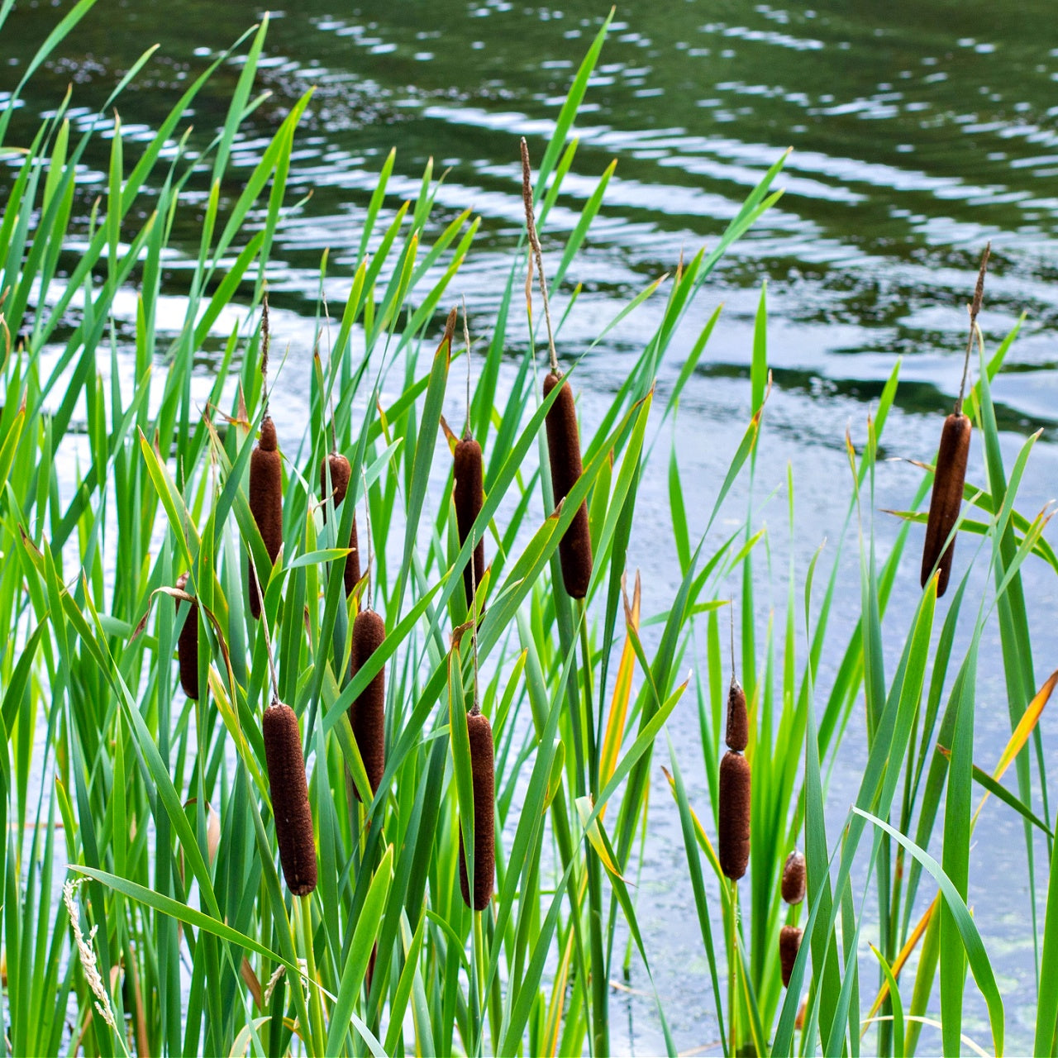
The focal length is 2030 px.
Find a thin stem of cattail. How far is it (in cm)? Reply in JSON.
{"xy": [536, 249], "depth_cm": 136.3}
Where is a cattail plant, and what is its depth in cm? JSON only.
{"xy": [559, 424], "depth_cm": 155.4}
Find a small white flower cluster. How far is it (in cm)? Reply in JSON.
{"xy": [88, 953], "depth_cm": 139.9}
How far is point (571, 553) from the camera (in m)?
1.591
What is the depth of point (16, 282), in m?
2.099
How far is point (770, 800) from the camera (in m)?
2.185
